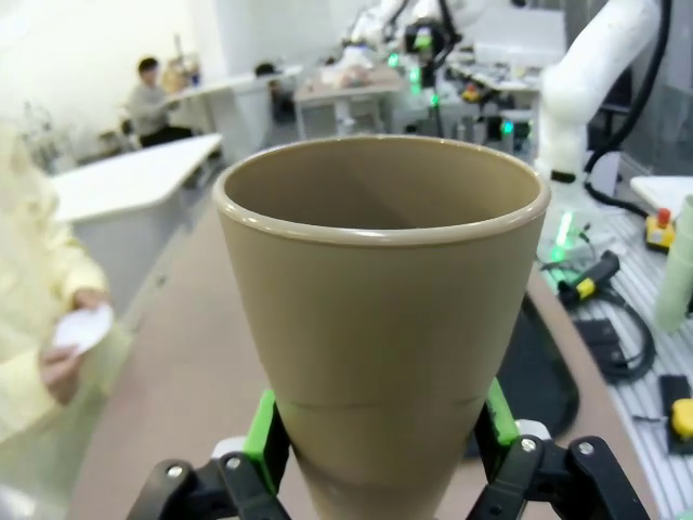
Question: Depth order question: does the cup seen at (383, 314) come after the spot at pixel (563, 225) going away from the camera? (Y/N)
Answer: N

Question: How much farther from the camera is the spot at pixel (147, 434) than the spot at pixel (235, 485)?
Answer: 29.9cm behind.

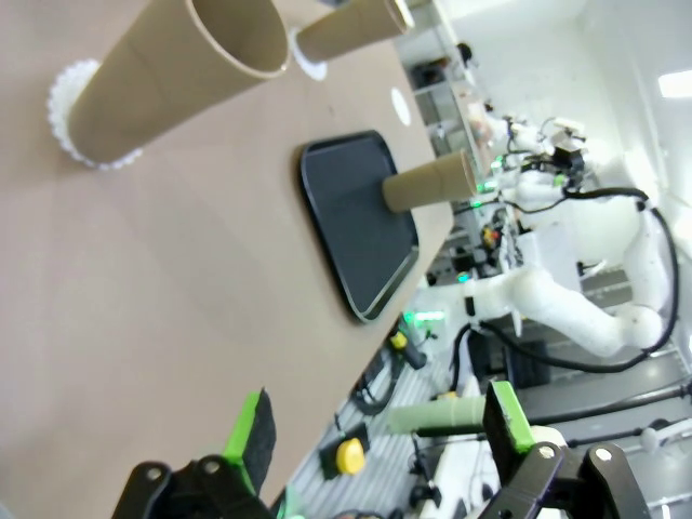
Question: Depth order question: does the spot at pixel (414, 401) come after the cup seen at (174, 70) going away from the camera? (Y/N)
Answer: Y

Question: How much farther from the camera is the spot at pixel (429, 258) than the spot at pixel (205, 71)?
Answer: 69.8cm behind.

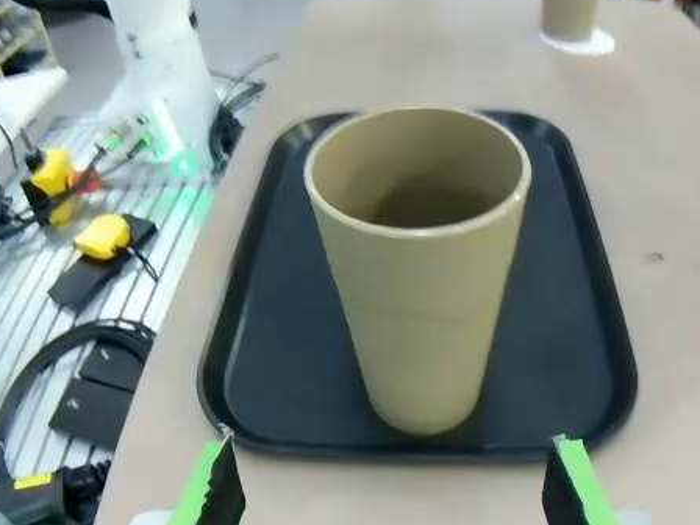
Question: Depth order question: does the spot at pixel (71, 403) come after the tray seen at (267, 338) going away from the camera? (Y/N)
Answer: Y

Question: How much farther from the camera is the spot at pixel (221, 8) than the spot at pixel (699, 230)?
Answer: 282.4cm behind.

